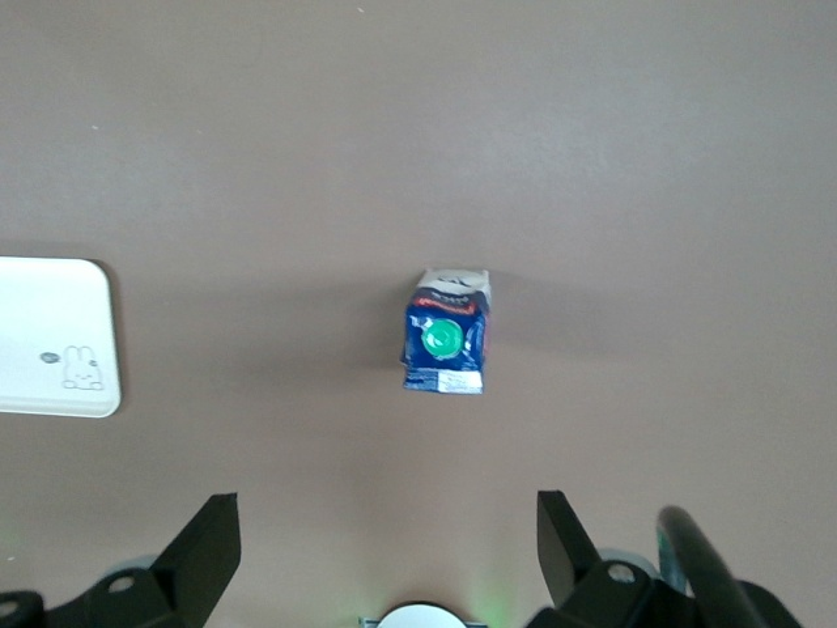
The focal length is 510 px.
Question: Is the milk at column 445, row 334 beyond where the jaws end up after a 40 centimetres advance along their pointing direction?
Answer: No.

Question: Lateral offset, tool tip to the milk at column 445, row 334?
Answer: Right 3.3 centimetres.

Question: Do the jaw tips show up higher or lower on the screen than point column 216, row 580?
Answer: Higher.

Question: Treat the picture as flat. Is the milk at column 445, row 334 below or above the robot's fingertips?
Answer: Above.

